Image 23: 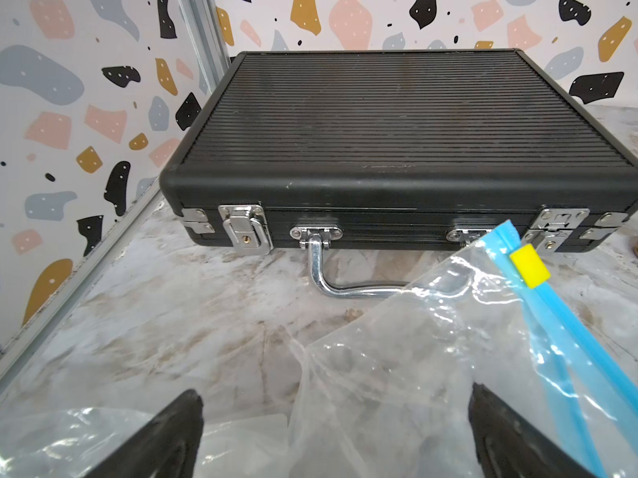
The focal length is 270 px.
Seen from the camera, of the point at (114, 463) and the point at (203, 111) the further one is the point at (203, 111).
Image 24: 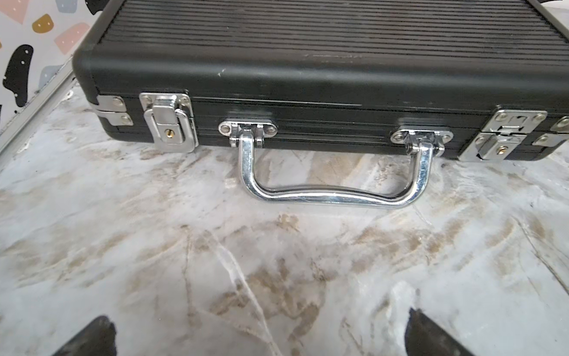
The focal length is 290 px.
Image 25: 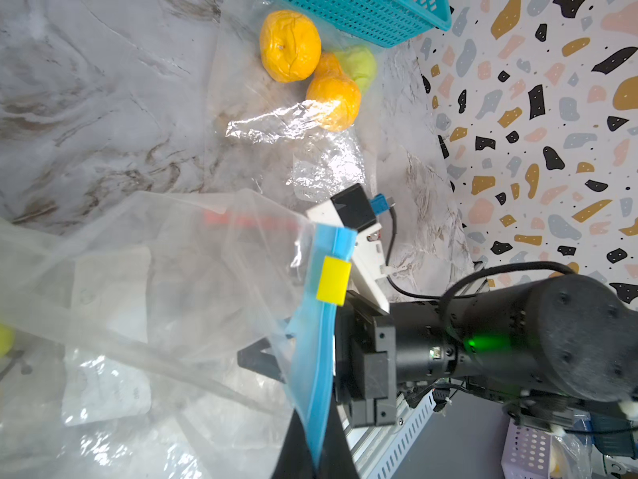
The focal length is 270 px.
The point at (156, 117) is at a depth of 266 mm.
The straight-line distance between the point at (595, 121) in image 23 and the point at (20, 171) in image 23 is 459 mm.
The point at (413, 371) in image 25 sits 187 mm from the camera.
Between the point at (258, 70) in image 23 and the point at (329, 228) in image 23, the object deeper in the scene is the point at (258, 70) in image 23.
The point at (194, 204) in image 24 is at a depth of 175 mm.
